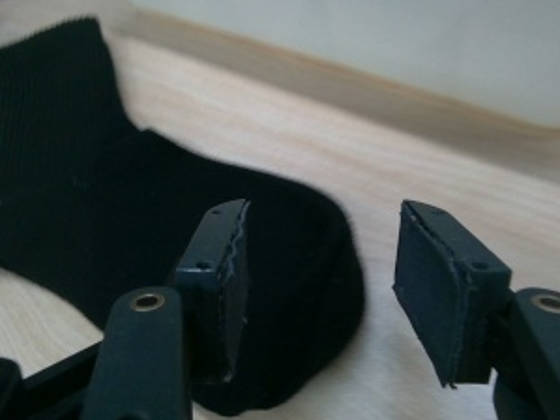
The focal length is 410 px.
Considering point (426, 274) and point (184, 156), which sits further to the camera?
point (184, 156)

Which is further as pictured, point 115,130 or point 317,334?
point 115,130

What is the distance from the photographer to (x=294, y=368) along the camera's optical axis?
118mm

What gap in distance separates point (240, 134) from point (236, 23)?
65 mm

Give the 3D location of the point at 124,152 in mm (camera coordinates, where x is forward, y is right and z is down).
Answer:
(184, -70, -26)

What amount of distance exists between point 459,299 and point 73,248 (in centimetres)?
15.4

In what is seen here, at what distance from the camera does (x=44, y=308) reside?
0.536ft

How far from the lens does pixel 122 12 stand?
27.3cm

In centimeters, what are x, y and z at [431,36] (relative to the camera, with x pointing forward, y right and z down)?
(14.8, 5.6, -6.4)

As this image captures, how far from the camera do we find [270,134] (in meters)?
0.187

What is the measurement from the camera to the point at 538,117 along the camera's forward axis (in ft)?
0.497

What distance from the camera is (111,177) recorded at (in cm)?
18.0

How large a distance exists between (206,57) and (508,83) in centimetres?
15.3

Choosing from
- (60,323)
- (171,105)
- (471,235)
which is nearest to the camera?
(471,235)

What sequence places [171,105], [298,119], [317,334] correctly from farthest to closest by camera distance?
[171,105] > [298,119] > [317,334]

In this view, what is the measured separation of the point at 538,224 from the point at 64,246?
18.4 centimetres

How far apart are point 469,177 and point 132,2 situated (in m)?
0.249

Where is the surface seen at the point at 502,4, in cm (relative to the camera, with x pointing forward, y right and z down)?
(12.4, 6.9, -6.4)

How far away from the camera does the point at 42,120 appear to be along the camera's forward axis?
0.218m

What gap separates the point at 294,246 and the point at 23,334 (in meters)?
0.113

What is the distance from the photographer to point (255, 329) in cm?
12.4

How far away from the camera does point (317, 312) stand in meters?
0.125

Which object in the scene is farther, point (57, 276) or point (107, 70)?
point (107, 70)
